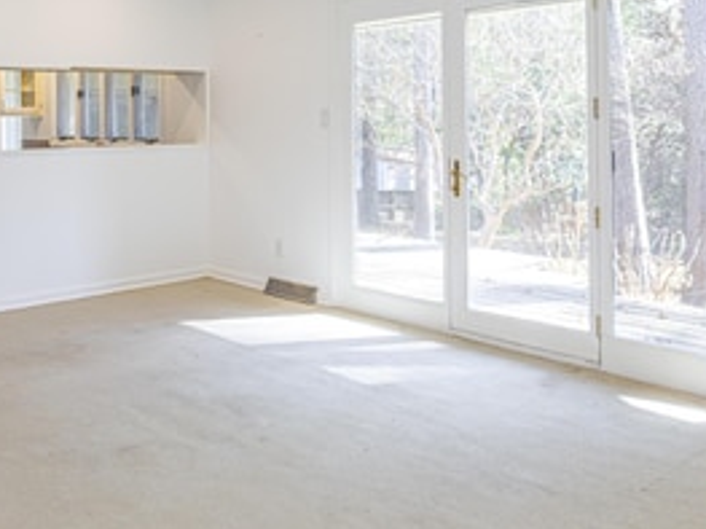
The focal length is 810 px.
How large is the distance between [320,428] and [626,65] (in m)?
2.35

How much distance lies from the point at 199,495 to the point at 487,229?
2.67m

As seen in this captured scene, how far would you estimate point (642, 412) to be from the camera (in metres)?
3.99

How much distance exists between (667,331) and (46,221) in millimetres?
3851

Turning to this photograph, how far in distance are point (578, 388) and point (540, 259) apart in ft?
2.58

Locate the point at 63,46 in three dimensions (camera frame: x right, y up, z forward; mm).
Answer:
(-2060, 1550, 5412)

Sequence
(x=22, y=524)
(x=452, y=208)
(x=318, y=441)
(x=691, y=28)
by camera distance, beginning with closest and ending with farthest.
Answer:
1. (x=22, y=524)
2. (x=318, y=441)
3. (x=691, y=28)
4. (x=452, y=208)

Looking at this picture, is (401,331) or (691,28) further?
(401,331)

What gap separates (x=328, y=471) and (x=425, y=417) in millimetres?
739

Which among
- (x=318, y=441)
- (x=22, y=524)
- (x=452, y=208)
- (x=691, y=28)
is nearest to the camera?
(x=22, y=524)

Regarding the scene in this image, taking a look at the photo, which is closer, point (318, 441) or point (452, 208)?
point (318, 441)

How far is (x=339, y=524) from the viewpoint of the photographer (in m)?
2.72

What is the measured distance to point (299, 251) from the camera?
5.95 metres

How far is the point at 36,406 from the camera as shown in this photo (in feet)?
11.6

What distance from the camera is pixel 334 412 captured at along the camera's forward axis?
12.2 ft

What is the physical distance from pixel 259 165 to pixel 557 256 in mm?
2393

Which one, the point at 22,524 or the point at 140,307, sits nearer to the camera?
the point at 22,524

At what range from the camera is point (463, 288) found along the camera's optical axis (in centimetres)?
507

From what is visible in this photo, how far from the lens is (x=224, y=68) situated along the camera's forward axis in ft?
20.6

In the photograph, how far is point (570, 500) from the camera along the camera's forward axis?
9.93ft

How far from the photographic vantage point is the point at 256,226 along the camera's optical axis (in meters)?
6.25

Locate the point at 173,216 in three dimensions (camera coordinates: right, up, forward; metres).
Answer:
(-1.45, 0.39, 6.38)

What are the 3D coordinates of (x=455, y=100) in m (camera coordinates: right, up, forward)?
(0.57, 0.98, 4.95)
